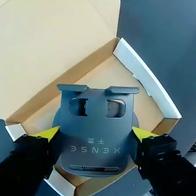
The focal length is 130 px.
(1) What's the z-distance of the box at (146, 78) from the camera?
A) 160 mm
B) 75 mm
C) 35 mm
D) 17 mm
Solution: A
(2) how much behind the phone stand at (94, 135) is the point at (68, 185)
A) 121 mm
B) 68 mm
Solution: B
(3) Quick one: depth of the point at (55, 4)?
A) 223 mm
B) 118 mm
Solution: B
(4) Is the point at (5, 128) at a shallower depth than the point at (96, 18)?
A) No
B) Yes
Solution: A
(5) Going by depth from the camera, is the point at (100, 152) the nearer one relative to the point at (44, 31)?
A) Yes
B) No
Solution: A
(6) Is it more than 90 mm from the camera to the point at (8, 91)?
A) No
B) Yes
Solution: B
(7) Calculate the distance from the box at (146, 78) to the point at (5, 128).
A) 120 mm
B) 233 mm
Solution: B
